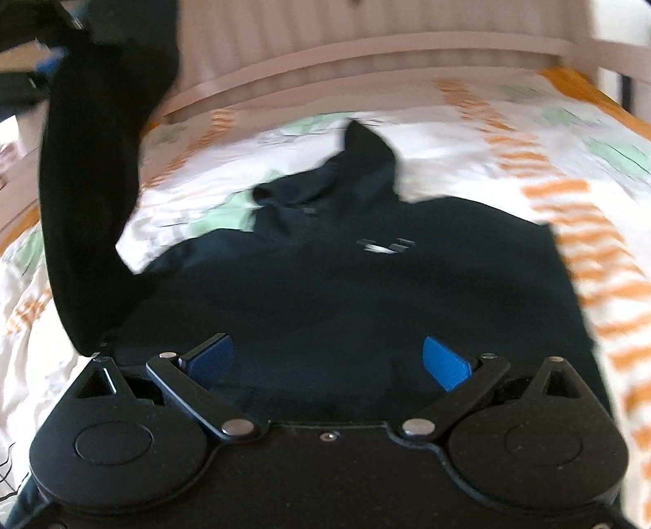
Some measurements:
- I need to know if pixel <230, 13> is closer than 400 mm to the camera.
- No.
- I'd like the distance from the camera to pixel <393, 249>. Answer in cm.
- 27.2 cm.
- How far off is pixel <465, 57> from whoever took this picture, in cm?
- 82.8 cm.
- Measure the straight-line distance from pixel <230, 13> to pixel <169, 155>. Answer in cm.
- 64.0 cm.
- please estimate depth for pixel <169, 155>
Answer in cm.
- 87.2 cm.
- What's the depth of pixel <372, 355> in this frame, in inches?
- 7.6 in.
